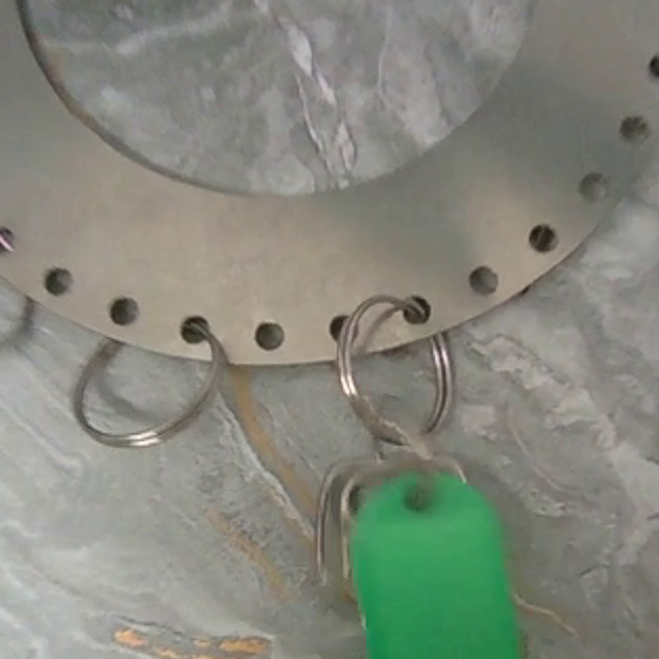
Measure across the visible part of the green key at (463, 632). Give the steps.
Physical size ≈ 2.1 cm
Edges: (369, 647), (515, 624)
Size in pixels = √((515 − 369)² + (647 − 624)²) = 148 px
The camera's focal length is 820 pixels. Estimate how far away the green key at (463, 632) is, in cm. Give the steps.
Distance from the camera = focal length × physical size ÷ size in pixels = 820 × 2.1 ÷ 148 = 11.6 cm
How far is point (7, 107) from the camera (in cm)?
13.1
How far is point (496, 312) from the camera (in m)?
0.132
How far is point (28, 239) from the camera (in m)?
0.128
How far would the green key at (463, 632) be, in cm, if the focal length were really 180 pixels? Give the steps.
Distance from the camera = focal length × physical size ÷ size in pixels = 180 × 2.1 ÷ 148 = 2.6 cm
